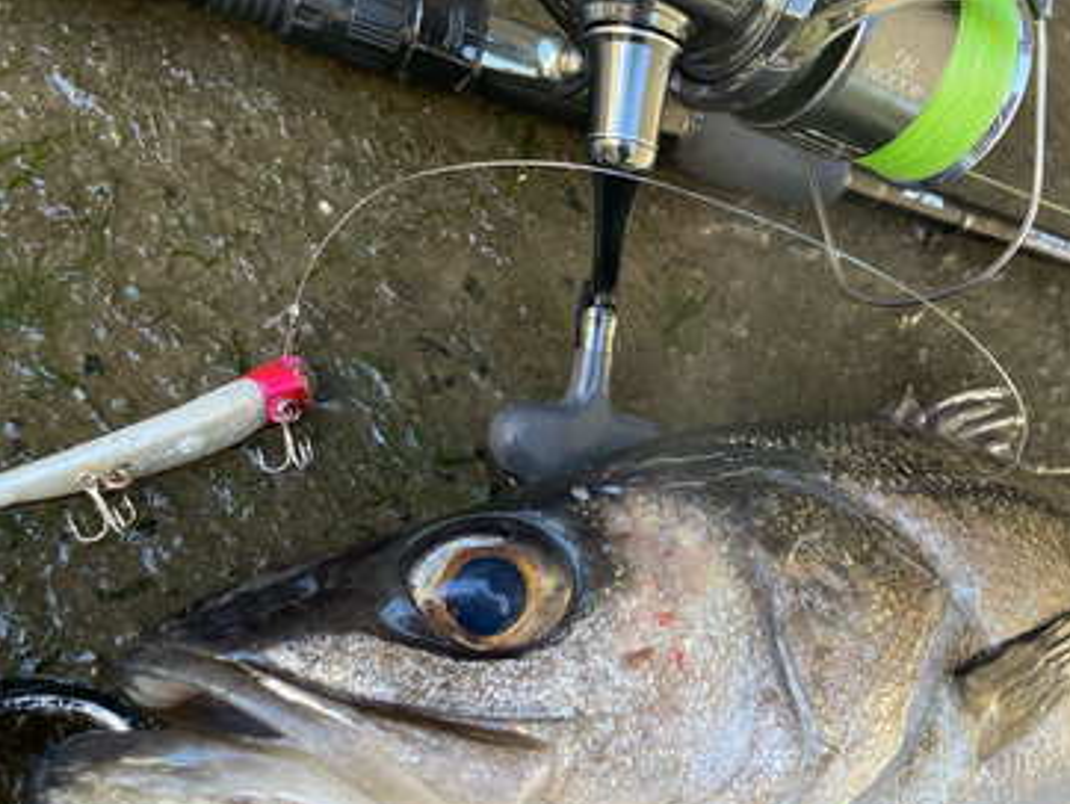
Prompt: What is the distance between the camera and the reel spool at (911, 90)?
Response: 11.5 in.

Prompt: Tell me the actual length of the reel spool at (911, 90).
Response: That's around 2.5 in.

